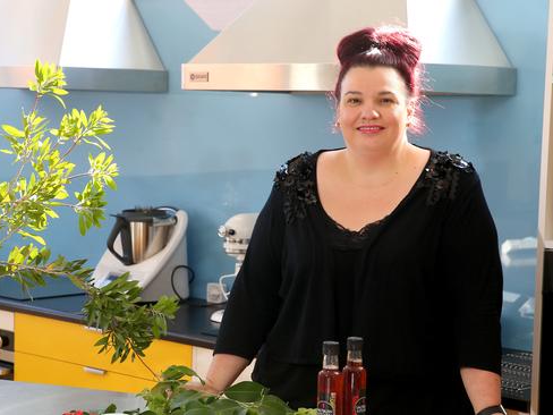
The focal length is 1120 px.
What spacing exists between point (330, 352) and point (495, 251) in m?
0.76

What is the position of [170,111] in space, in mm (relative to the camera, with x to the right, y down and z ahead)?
(-398, -360, 4209)

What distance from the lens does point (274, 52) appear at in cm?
314

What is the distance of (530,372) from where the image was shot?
9.83 ft

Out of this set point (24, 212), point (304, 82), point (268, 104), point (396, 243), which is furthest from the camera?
point (268, 104)

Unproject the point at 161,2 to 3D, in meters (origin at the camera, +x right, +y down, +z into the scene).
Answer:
(-0.43, -0.77, 4.19)

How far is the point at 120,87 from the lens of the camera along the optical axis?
13.0 ft

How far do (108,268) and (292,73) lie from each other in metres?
1.34

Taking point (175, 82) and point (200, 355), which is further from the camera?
point (175, 82)

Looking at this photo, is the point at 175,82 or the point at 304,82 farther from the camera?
the point at 175,82

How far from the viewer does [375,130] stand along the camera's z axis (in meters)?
2.35

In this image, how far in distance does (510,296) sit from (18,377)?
1.71 metres

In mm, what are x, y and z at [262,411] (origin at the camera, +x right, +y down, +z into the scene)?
(-21, 296, 1630)

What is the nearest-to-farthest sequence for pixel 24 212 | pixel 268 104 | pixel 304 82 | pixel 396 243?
pixel 24 212 < pixel 396 243 < pixel 304 82 < pixel 268 104

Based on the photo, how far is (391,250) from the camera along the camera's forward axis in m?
2.32

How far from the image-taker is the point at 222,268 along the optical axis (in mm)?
4072

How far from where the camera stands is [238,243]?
147 inches

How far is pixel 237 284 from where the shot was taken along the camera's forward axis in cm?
247

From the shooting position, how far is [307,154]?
101 inches

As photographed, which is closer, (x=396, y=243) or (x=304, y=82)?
(x=396, y=243)

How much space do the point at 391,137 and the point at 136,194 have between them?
212 centimetres

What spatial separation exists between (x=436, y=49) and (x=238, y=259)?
116 cm

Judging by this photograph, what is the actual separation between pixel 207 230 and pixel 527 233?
128 centimetres
